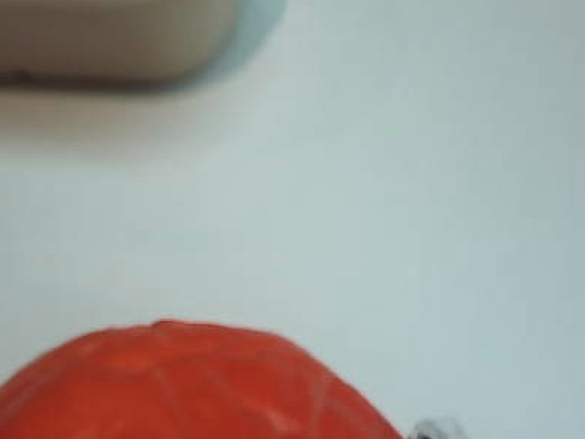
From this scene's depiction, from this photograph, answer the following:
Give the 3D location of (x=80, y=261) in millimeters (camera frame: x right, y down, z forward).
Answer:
(-65, 13, 201)

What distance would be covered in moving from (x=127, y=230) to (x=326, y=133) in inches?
2.92

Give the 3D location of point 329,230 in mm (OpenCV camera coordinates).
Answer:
(11, 3, 201)

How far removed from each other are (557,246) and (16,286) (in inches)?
6.13

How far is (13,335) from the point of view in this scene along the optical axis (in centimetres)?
18.6

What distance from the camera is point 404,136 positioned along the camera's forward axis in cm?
22.3

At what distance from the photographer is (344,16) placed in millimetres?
270

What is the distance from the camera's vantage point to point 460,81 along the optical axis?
0.781 feet

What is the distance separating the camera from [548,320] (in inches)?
6.96

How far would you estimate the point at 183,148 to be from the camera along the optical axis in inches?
9.02

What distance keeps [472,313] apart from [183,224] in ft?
0.289

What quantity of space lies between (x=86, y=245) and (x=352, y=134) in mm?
94

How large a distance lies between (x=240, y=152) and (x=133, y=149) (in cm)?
3.9

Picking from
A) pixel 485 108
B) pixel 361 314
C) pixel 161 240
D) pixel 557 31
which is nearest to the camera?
pixel 361 314

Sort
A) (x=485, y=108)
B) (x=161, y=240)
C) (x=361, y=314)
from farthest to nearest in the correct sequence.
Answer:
1. (x=485, y=108)
2. (x=161, y=240)
3. (x=361, y=314)

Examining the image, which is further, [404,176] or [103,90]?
[103,90]

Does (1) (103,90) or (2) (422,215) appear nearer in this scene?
(2) (422,215)

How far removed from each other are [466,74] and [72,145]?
0.467ft

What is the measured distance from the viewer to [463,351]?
6.81 inches

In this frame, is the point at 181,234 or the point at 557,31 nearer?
the point at 181,234

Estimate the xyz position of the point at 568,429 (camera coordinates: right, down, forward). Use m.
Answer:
(0.062, 0.047, 0.159)

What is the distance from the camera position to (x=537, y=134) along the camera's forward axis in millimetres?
218

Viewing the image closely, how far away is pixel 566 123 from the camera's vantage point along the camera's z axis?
0.724 feet
